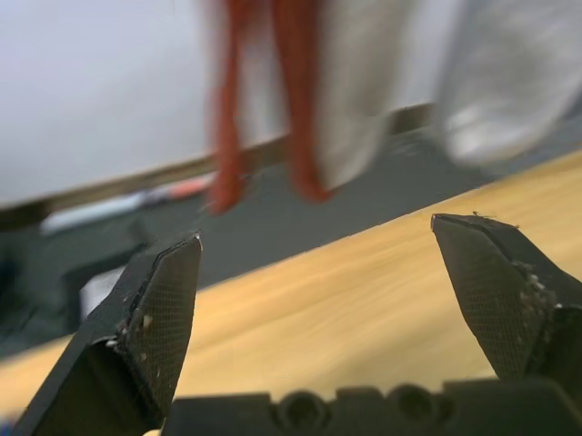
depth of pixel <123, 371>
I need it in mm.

63 millimeters or so.

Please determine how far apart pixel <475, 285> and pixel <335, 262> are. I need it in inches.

Somewhere around 5.2 inches.

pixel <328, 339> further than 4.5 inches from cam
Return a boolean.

True

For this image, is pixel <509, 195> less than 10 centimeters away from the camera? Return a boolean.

False

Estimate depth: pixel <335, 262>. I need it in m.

Roughly 0.213 meters.

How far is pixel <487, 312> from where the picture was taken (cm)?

Depth: 7.8 centimeters.

